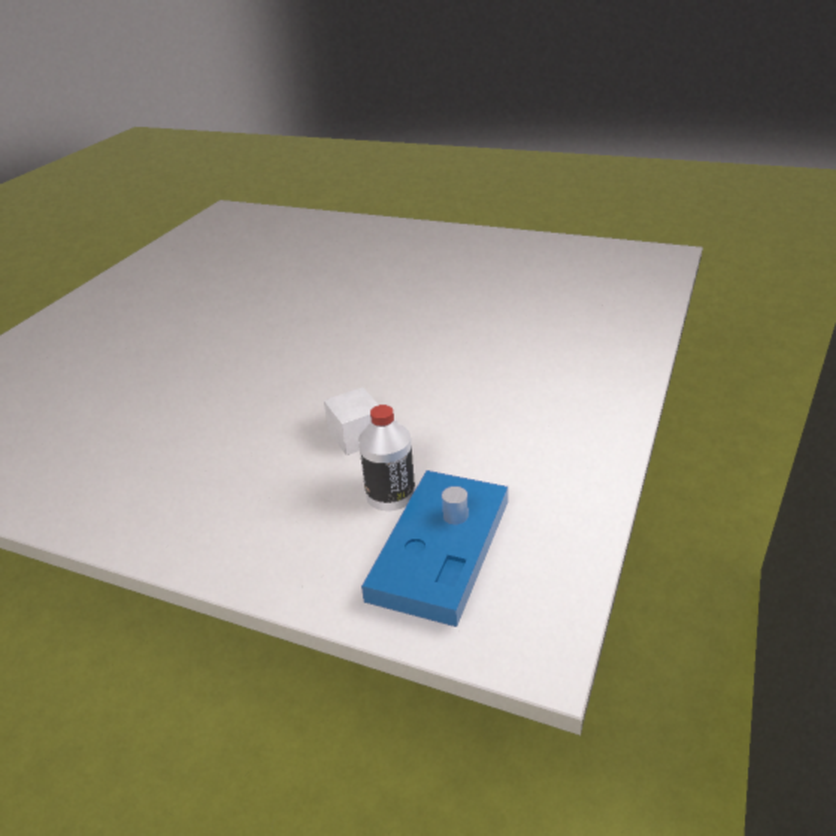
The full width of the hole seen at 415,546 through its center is 0.026 m.
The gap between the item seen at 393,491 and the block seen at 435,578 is 0.008 m.
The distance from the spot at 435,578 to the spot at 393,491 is 0.158 m.
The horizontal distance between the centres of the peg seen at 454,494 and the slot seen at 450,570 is 0.092 m.
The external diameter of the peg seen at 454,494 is 0.031 m.
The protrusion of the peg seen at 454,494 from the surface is 0.036 m.
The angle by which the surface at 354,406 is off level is 0°.
